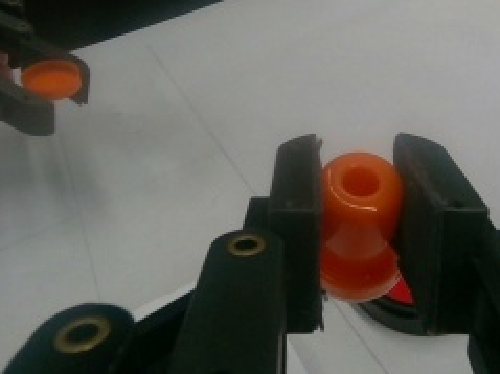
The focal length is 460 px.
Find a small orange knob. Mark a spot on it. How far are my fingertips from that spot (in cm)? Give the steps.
Where the fingertips would meet: at (353, 174), depth ≈ 11.2 cm
Small orange knob: at (362, 180), depth ≈ 9.5 cm
Ahead = object depth − fingertip depth = 9.5 − 11.2 = -1.7 cm
Right of the fingertips ≈ 0.1 cm
Down from the fingertips ≈ 0.0 cm
Total distance = √(ahead² + right² + down²) = √((-1.7)² + 0.1² + 0.0²) = 1.7 cm
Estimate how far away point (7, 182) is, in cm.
30.0
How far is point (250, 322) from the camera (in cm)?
5.4
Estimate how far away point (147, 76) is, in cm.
38.9
